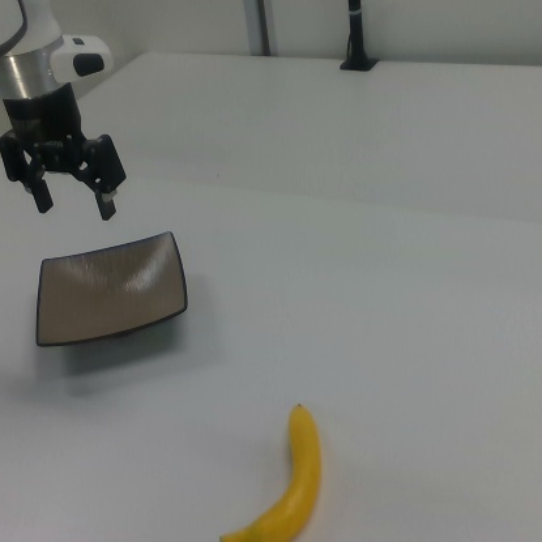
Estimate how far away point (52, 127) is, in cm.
86.1
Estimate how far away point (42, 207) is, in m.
0.968
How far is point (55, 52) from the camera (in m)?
0.824
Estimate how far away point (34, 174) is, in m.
0.927
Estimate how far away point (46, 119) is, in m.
0.854
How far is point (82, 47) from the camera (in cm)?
84.4
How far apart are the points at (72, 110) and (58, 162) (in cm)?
6.3
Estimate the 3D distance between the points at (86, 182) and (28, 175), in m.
0.084
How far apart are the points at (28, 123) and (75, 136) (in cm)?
5.3
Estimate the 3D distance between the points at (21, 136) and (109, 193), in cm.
11.9
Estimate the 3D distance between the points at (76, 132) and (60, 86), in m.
0.053
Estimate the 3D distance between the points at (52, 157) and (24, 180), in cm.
7.5
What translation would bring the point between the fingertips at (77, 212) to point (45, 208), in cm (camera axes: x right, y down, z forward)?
-4.3, -0.5, 1.2
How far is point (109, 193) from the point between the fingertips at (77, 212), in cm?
6.1
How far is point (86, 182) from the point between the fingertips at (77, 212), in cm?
6.7
